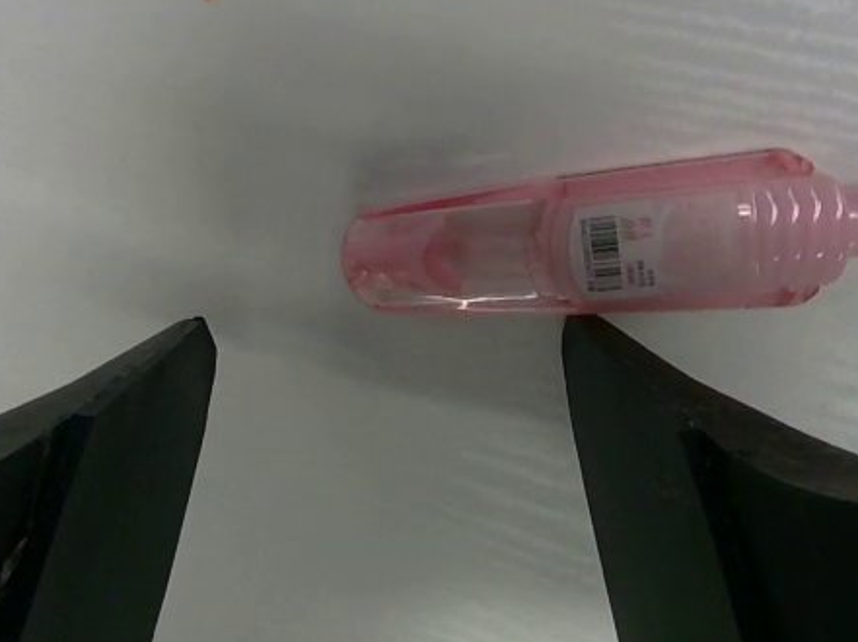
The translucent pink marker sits 0.066 m from the gripper's fingertips.
